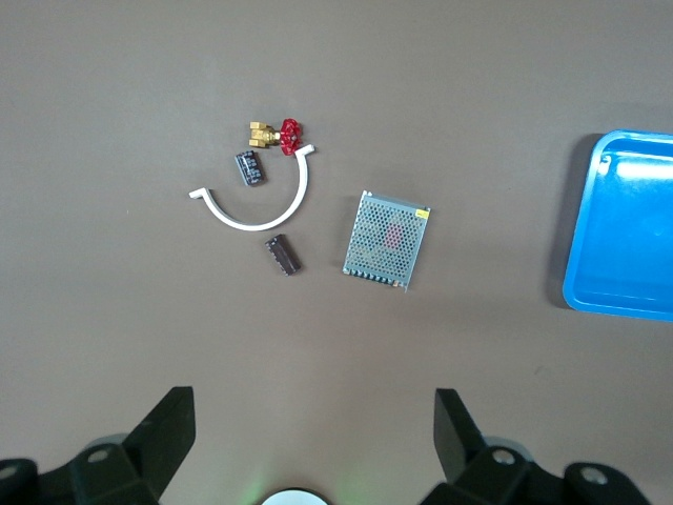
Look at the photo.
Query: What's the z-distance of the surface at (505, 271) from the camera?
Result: ~63.1 cm
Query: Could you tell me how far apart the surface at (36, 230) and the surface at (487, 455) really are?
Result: ~76.6 cm
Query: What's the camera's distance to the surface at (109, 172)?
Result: ~63.1 cm
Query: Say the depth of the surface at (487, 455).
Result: ~10.7 cm
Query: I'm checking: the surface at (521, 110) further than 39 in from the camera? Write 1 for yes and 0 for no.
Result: 0
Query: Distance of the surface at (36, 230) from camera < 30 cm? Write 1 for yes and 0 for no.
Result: 0
